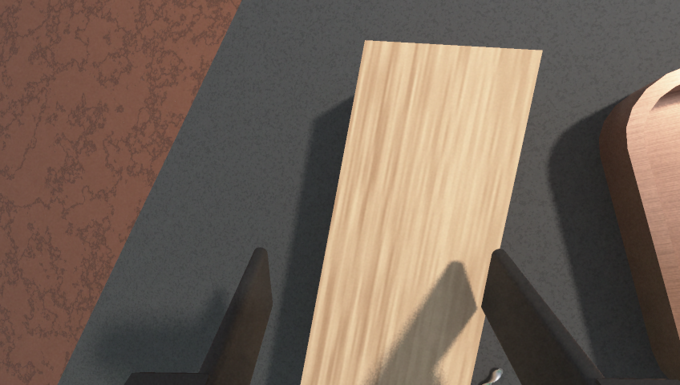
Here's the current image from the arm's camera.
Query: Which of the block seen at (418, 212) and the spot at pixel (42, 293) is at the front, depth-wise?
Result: The block seen at (418, 212).
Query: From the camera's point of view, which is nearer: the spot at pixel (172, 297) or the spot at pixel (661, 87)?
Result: The spot at pixel (661, 87).
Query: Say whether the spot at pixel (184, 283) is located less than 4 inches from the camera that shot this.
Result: No.
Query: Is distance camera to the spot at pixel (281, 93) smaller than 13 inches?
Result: Yes.
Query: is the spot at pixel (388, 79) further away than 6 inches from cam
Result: No.
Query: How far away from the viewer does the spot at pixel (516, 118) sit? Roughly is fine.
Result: About 4 inches.
